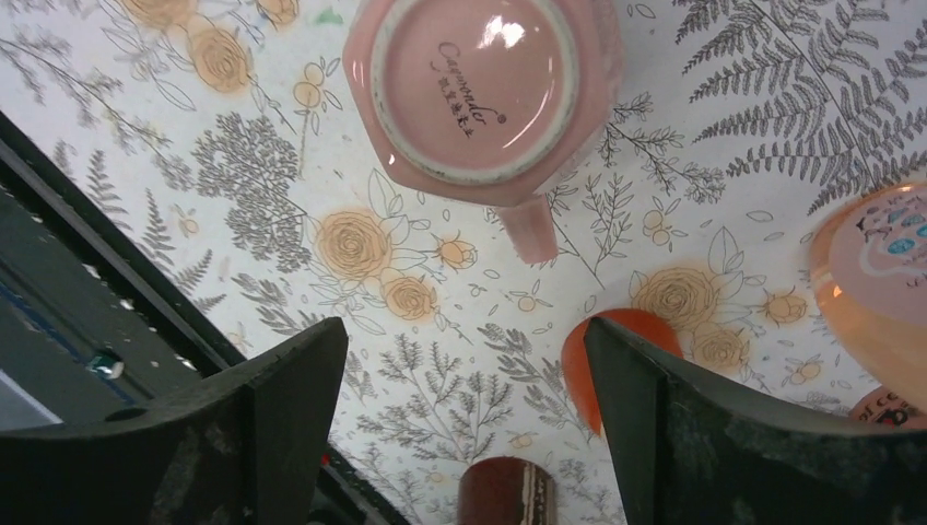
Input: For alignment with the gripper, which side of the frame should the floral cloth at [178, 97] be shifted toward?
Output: Right
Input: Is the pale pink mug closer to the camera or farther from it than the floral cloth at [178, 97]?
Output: Closer
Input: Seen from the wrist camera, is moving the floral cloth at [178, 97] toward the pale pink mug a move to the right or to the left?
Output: Right
